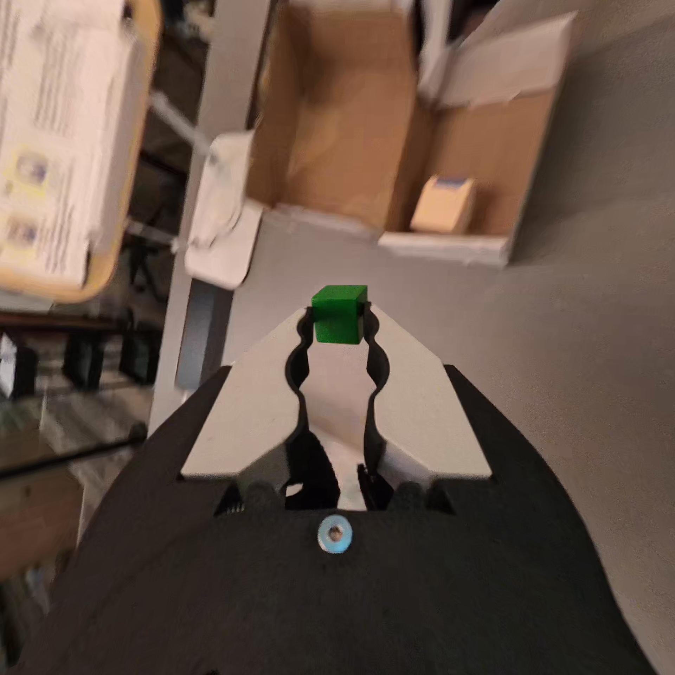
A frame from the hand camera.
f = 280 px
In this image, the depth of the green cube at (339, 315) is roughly 14.1 centimetres.
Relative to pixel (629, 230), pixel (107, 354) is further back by 202.0 centimetres.
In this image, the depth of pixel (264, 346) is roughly 10.3 centimetres.
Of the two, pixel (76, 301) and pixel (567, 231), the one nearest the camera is pixel (567, 231).
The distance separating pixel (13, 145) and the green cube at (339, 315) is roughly 39.7 centimetres.
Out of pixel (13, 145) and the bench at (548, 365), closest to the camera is the bench at (548, 365).
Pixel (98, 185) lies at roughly 29.0 centimetres from the camera.
